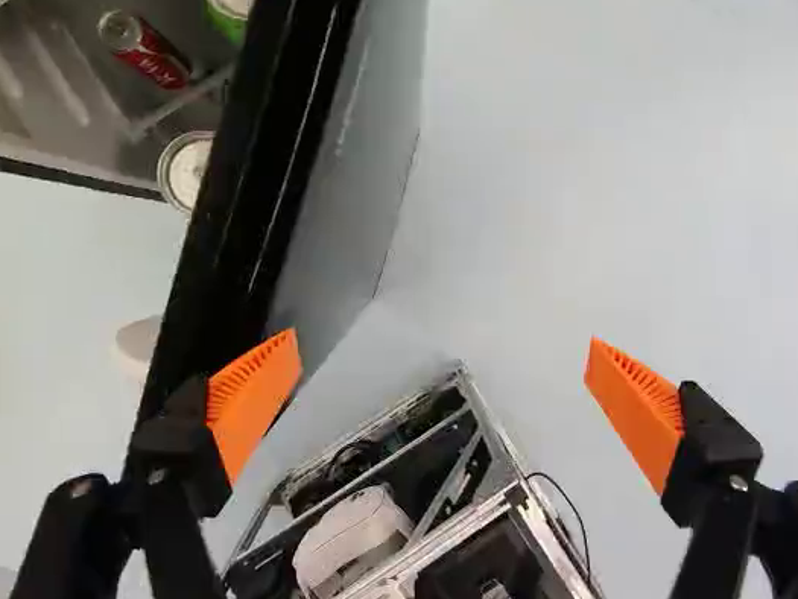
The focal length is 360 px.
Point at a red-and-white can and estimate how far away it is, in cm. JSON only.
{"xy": [136, 43], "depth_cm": 41.5}
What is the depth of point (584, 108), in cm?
101.5
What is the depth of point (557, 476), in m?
1.021
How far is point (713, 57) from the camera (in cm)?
104.7
